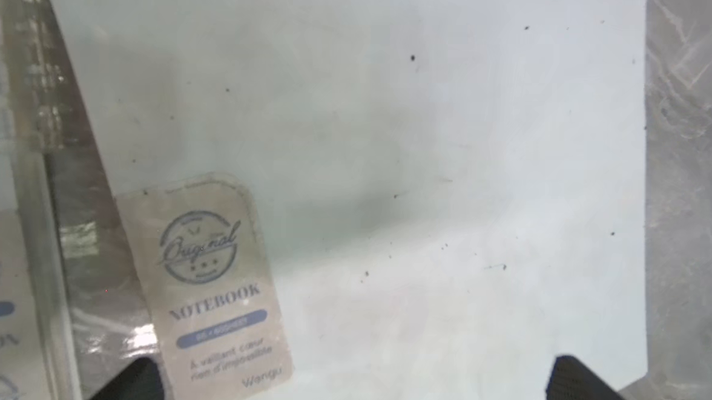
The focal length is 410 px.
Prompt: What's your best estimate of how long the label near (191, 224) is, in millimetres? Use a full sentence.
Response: The estimated length of the label near (191, 224) is 70 millimetres.

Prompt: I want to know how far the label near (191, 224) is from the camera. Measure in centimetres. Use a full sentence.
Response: The camera sees the label near (191, 224) at a depth of 11.9 centimetres.

